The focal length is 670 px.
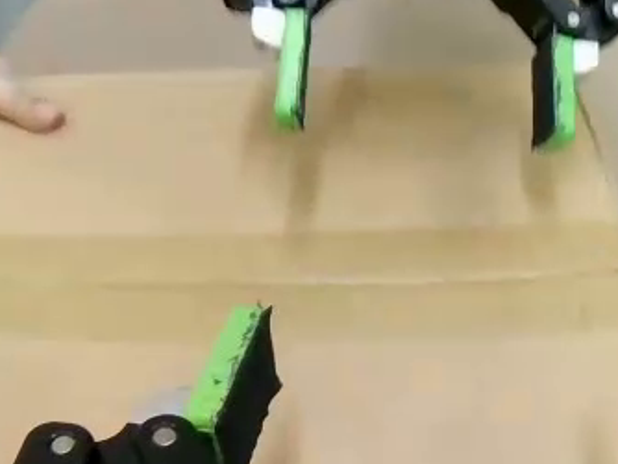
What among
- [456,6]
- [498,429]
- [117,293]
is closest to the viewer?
[498,429]

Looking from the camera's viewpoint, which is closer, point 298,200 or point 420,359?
point 420,359

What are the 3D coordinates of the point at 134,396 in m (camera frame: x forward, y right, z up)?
(0.215, -0.059, -0.055)

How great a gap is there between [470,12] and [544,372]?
0.38 metres

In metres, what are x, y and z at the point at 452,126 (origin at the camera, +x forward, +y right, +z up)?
(0.278, 0.061, 0.045)

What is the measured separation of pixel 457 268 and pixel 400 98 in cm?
9.4

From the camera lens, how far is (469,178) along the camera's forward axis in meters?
0.26

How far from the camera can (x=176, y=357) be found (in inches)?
8.78

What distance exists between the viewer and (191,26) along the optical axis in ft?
1.71

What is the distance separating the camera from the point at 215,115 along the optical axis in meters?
0.29

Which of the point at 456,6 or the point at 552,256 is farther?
the point at 456,6

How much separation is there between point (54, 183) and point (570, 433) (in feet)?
0.74

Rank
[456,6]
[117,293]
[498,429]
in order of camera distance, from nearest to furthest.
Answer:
[498,429]
[117,293]
[456,6]

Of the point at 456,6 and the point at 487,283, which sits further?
the point at 456,6

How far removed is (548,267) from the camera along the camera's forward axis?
230 millimetres

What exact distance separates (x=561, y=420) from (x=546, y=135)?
0.315 feet

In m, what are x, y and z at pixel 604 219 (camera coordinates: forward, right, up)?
(0.240, 0.112, 0.004)

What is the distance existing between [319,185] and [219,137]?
53mm

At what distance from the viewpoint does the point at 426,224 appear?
0.25 metres

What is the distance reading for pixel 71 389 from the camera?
21.8 cm

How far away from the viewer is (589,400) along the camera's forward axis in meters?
0.20

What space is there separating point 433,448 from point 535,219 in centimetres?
9.8

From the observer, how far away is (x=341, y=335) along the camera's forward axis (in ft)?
0.73
